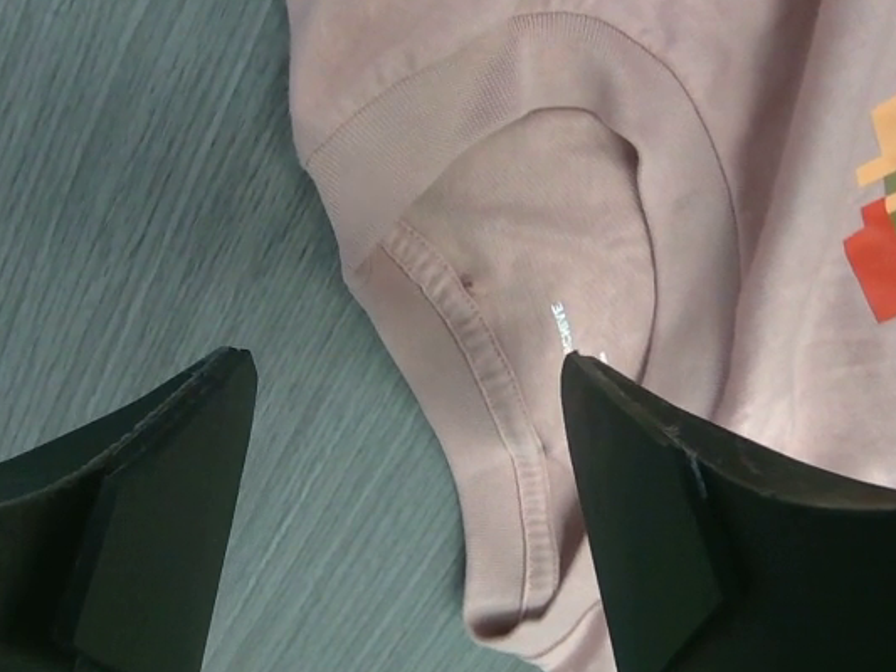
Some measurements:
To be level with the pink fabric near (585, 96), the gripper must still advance 0.06 metres.
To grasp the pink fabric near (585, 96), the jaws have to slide right.
